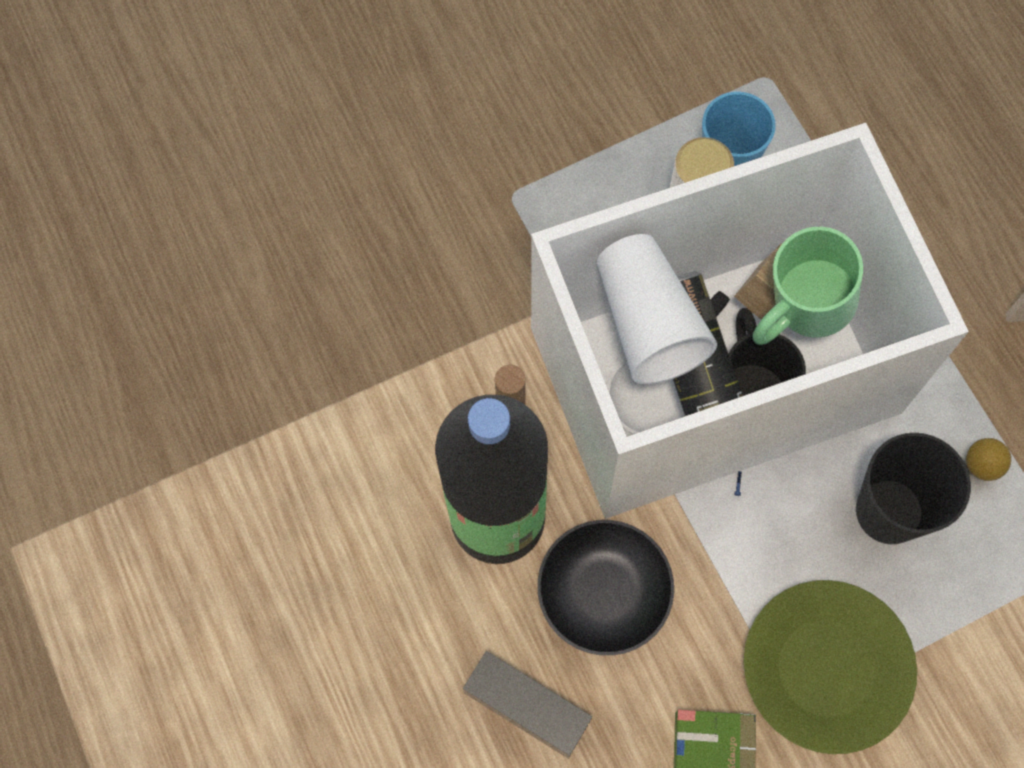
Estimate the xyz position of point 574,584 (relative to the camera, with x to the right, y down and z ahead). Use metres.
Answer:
(0.057, 0.183, 1.320)

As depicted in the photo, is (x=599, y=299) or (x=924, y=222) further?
(x=924, y=222)

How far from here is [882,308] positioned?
1.298 meters

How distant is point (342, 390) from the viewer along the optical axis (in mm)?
2288

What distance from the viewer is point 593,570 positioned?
1324 millimetres

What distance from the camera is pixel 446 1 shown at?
2.513 m

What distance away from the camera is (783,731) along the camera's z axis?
126.0cm

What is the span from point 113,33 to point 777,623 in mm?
1724

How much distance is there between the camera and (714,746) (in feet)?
4.100

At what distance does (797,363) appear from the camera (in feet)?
4.286

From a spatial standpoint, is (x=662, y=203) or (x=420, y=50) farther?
(x=420, y=50)

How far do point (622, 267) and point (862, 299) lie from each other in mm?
269

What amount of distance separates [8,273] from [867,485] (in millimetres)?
1608

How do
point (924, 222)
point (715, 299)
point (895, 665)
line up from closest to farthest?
point (895, 665) → point (715, 299) → point (924, 222)

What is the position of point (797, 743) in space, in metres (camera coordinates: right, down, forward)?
(0.247, 0.311, 1.256)

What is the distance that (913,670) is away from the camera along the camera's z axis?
1275 mm

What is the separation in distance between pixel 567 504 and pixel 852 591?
26.9cm
